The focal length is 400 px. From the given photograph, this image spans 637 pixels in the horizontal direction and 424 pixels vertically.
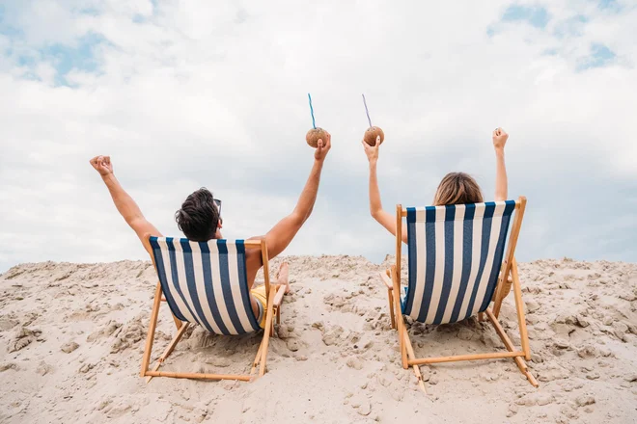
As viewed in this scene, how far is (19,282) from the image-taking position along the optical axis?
672cm

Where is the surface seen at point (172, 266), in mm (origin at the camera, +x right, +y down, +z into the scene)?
(-1159, 432, 3209)

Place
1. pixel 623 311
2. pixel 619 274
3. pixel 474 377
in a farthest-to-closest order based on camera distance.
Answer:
pixel 619 274 > pixel 623 311 > pixel 474 377

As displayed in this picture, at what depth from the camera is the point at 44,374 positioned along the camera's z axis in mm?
3721

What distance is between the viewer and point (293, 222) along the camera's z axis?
3395mm

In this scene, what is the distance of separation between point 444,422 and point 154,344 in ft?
8.95

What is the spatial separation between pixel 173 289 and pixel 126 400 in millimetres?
839

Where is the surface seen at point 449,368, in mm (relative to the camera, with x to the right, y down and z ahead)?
(1022, 1226, 3164)

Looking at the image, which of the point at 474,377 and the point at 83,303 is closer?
the point at 474,377

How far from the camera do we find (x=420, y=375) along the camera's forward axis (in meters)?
3.00

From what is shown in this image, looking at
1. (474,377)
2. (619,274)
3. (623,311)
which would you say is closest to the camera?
(474,377)

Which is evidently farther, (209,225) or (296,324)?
(296,324)

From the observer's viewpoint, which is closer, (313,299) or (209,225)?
(209,225)

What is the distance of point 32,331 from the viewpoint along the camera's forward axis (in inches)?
177

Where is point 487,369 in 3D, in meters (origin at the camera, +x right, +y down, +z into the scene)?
(1.31, 1.22, 3.13)

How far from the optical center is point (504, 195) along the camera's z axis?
3.57 metres

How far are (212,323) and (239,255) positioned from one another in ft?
2.43

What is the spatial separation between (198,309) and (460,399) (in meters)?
2.09

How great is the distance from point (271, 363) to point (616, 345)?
2.94m

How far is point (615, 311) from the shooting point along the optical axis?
4.04 m

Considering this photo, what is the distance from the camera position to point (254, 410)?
108 inches

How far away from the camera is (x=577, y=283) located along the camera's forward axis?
16.0ft

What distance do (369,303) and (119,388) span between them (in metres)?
2.61
